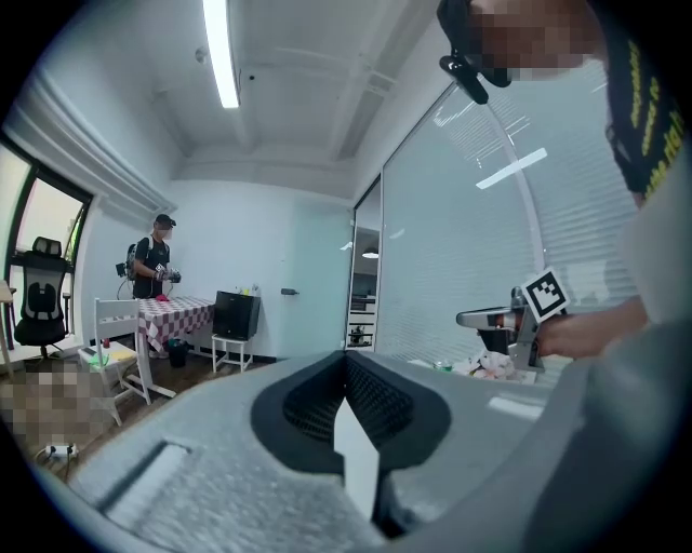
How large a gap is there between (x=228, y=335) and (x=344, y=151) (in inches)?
132.06

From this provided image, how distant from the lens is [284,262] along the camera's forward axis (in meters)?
2.090

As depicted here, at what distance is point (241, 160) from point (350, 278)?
8.722ft

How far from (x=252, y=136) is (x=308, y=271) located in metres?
2.402

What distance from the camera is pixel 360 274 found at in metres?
2.363

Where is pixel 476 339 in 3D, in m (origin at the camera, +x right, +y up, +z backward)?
(0.522, -0.264, -0.520)

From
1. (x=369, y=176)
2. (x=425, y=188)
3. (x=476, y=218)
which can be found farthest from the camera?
(x=369, y=176)

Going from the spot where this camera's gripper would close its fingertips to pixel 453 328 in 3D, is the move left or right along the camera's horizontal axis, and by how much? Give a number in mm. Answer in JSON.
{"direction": "right", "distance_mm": 483}

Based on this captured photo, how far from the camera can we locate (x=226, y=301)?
5.042 feet

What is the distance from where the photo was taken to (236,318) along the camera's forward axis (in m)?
1.547

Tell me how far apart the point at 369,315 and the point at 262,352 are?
1609 mm

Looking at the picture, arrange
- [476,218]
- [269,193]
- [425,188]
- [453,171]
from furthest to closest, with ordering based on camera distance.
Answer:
1. [269,193]
2. [425,188]
3. [453,171]
4. [476,218]

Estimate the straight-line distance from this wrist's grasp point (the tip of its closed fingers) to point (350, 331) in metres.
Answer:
2.380

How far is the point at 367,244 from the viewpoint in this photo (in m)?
2.454

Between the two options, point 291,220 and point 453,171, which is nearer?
point 453,171

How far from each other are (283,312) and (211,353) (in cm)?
119.0

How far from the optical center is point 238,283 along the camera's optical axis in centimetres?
192.0

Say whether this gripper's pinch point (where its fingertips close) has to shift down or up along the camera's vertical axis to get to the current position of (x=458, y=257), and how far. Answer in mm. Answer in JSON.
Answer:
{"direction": "up", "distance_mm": 126}

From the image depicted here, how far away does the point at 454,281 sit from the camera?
0.673 m

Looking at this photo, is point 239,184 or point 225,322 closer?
point 225,322

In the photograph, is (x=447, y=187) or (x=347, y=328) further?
(x=347, y=328)

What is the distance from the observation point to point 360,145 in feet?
8.032

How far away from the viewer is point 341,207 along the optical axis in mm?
2367

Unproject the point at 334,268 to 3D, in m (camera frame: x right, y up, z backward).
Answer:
(-0.140, 0.070, -2.248)

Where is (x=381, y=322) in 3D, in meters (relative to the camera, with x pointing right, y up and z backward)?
(0.291, -0.394, -1.262)

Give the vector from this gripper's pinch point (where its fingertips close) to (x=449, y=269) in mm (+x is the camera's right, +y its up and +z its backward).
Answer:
(498, 72, -603)

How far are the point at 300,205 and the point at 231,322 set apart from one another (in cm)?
175.8
